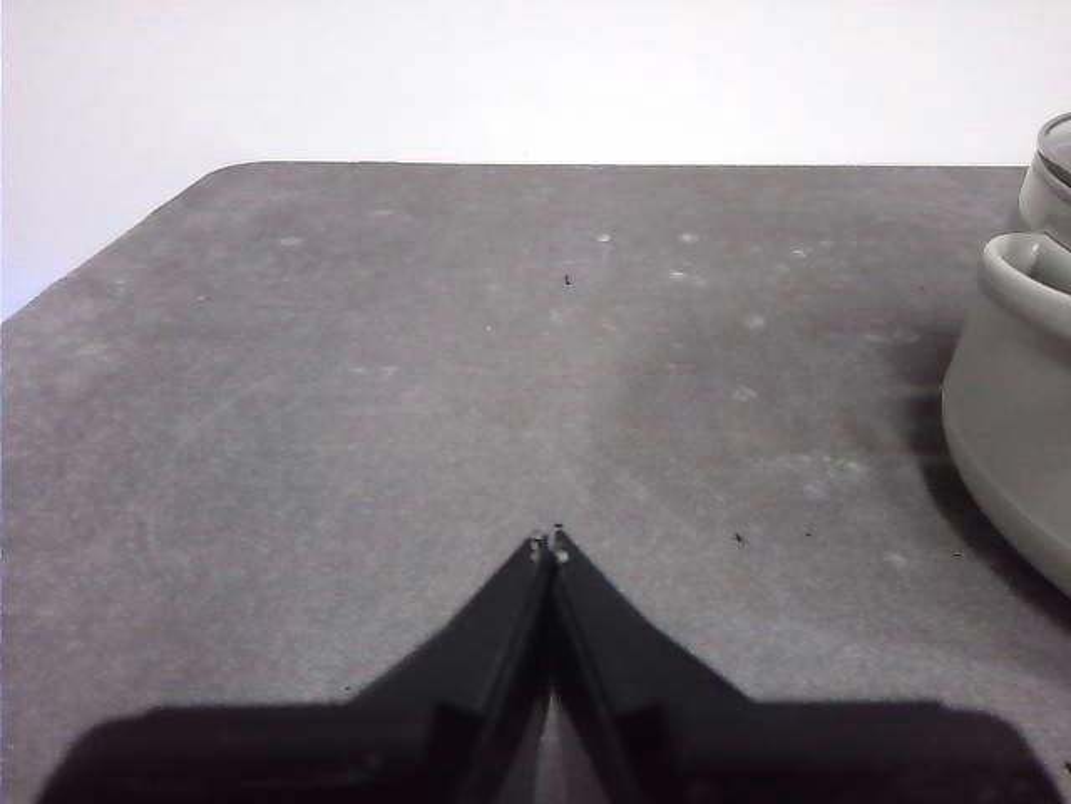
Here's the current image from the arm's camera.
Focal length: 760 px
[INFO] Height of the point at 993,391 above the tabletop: 2.9 inches.
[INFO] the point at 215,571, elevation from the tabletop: 0.0 inches.
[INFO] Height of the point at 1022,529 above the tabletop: 1.2 inches.
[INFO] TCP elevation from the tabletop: 4.8 inches.
